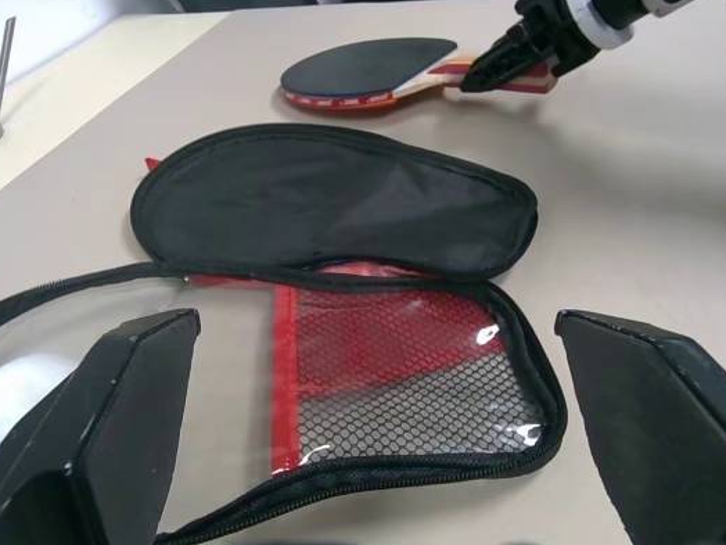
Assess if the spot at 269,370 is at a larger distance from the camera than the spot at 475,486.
Yes
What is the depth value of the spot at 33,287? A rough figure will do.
0.33m
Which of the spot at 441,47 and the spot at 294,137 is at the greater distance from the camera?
The spot at 441,47
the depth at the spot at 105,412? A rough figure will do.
0.06m
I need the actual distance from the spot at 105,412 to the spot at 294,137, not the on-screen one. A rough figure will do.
0.40m
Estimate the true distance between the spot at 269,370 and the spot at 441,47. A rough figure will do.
0.39m
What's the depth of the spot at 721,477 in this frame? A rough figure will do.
0.06m
